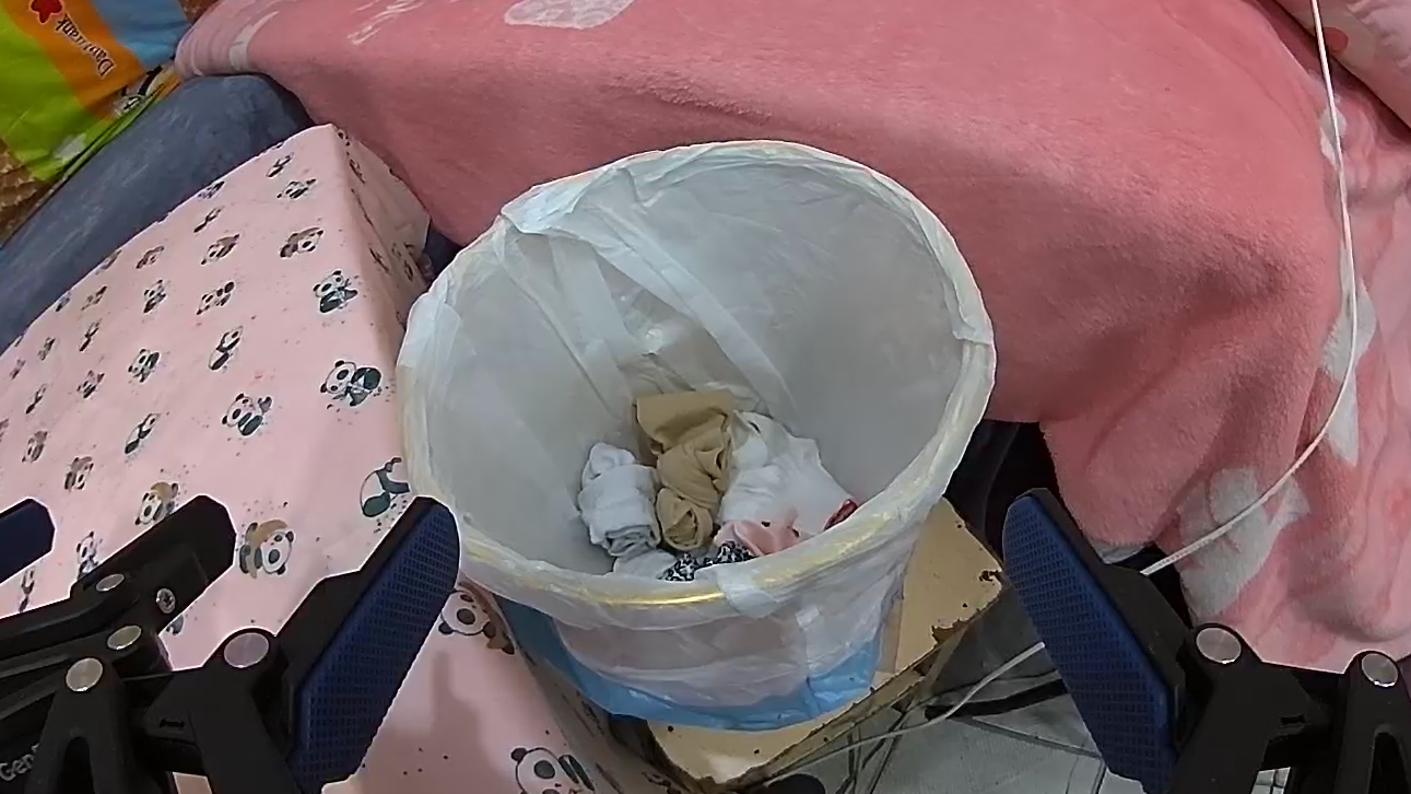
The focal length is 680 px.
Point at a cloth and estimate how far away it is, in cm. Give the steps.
Position in the image: (615, 500)
Endpoints: (614, 448), (619, 558)
Size in pixels = sqrt((619 - 614)**2 + (558 - 448)**2) = 110 px
Actual size ~ 6.9 cm
Depth = focal length * actual size / size in pixels = 680 * 6.9 / 110 = 42.7 cm
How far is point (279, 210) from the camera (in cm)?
41.2
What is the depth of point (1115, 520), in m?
0.347
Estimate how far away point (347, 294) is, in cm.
33.0
